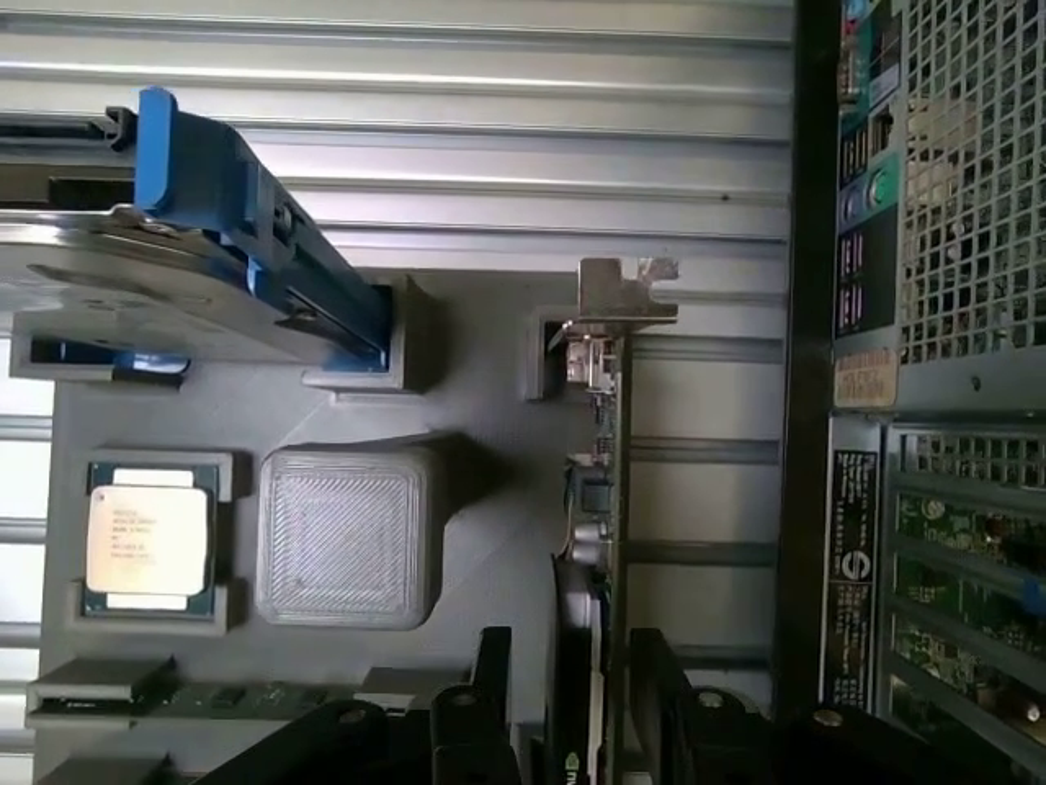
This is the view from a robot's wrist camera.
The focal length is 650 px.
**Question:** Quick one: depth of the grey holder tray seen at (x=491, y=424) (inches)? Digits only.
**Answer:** 9.6

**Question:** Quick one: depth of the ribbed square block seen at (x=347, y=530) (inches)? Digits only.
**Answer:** 4.0

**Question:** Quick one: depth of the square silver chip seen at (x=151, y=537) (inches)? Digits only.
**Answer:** 8.9

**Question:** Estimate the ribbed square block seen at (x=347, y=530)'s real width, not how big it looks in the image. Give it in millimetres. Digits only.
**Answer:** 29

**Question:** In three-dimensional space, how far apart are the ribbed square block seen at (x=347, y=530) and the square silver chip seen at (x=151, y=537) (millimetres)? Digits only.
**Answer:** 164

